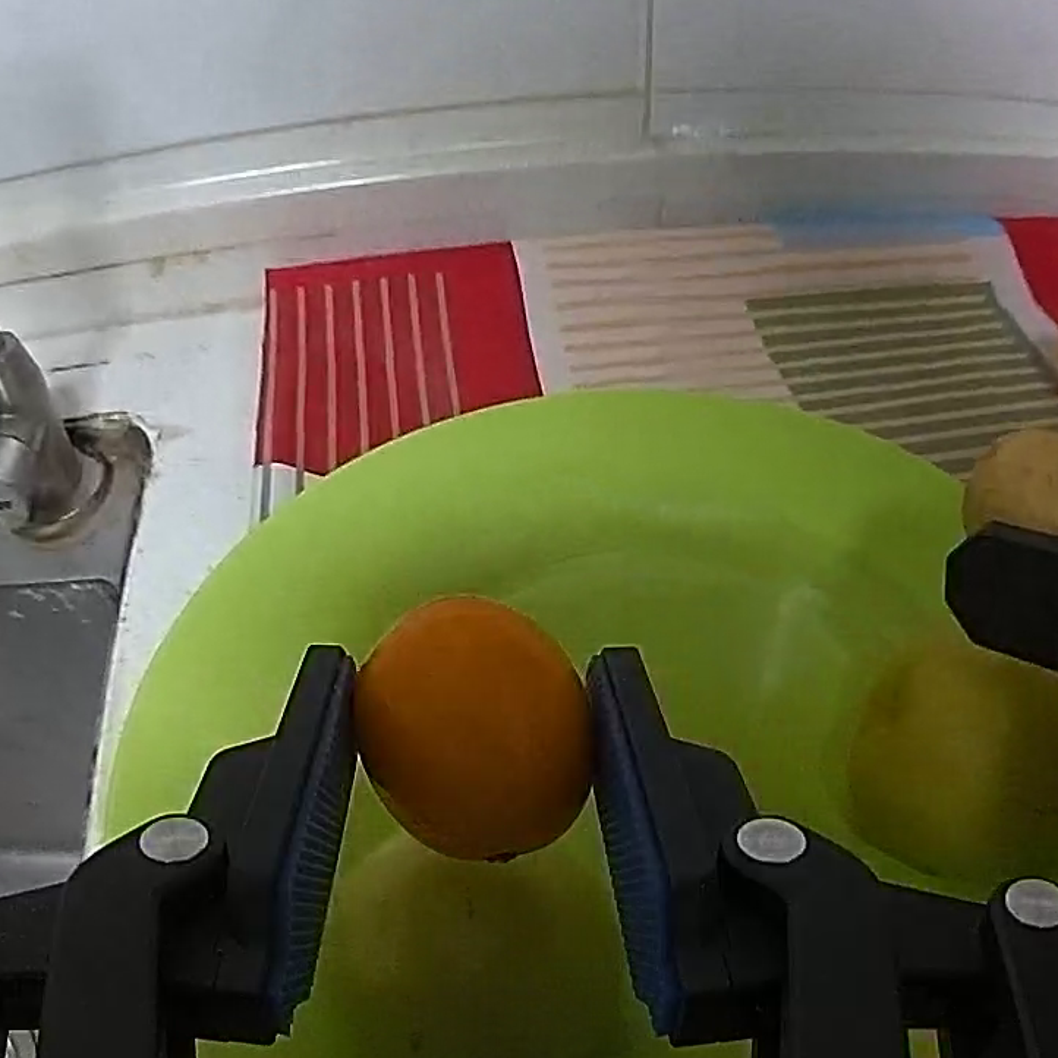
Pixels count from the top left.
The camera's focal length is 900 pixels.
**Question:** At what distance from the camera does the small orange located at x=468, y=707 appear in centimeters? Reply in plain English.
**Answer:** 10.3 cm, roughly.

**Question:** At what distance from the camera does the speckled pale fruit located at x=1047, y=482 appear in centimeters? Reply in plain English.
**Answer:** 10.9 cm, roughly.

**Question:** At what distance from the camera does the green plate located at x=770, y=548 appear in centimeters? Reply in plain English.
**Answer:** 21.1 cm, roughly.

